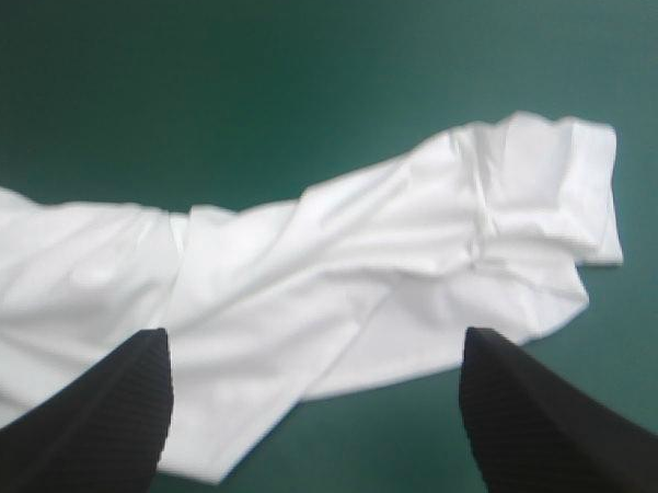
The remaining forward travel before the fingers are even with the T-shirt at pixel x=373, y=262 is 0.207 metres.
Lining my fingers up with the T-shirt at pixel x=373, y=262 takes a sideways move of 0.041 metres right.
